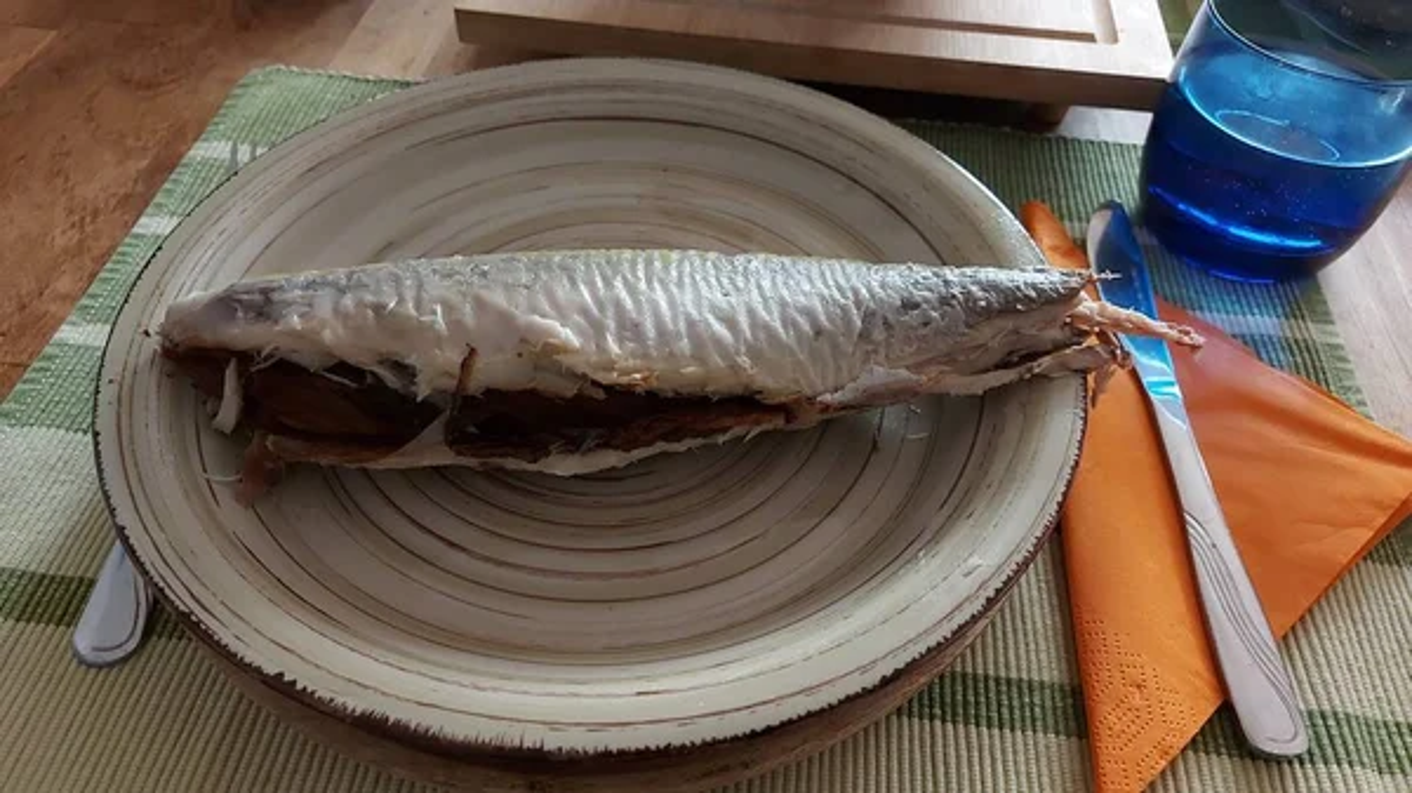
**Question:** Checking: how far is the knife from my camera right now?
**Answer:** Maybe 19.5 inches.

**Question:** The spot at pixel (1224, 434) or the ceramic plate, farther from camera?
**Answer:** The spot at pixel (1224, 434).

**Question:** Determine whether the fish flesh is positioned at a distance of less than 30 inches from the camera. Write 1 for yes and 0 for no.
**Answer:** 1

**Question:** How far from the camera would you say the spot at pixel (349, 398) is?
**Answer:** 17.6 inches.

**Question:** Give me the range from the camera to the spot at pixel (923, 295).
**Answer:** Roughly 18.6 inches from the viewpoint.

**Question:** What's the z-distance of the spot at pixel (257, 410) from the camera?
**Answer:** I'd say 17.6 inches.

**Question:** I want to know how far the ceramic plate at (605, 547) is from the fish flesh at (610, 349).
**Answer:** Around 2.1 inches.

